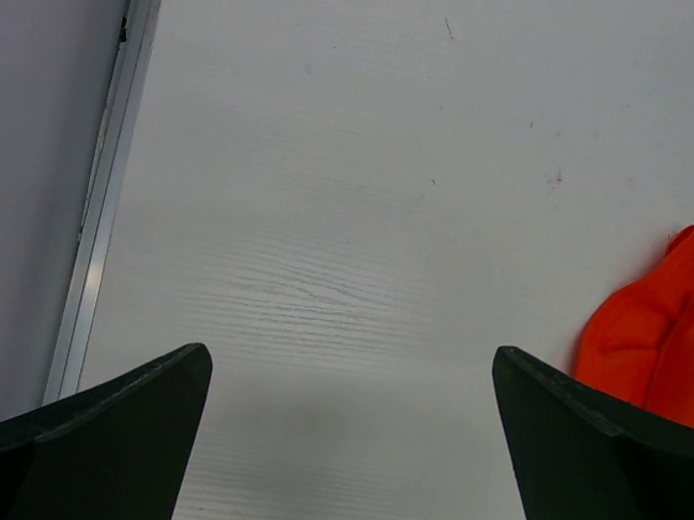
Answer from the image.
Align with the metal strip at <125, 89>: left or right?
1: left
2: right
1
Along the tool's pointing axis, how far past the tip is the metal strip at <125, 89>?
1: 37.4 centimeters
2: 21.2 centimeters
2
